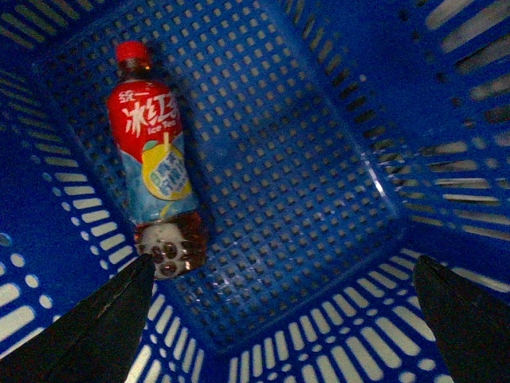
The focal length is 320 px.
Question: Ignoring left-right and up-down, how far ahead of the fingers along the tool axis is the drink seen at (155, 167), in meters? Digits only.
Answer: 0.177

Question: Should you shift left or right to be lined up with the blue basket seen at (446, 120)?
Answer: right

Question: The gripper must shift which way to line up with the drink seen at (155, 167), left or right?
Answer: left

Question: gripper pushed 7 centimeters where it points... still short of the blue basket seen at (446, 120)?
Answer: Yes.

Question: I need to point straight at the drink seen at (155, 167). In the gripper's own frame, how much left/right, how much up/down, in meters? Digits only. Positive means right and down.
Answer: (-0.096, 0.049)

